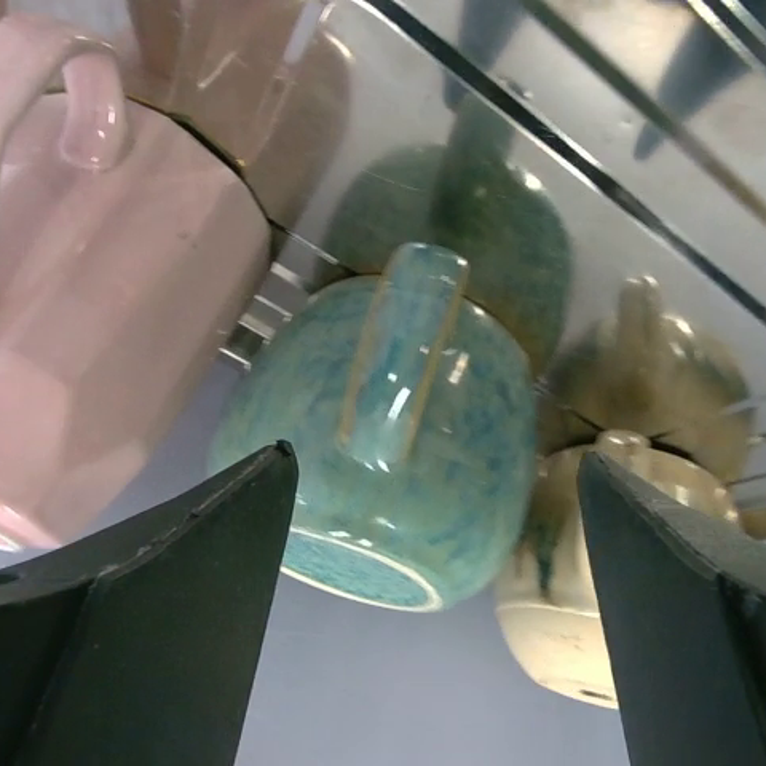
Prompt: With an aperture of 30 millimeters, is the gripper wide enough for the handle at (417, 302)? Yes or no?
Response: Yes.

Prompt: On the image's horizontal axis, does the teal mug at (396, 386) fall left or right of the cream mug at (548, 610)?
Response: Left.

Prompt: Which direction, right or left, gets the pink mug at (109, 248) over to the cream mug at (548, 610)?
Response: Right.

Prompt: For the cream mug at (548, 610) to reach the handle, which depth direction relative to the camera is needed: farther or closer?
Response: Closer.

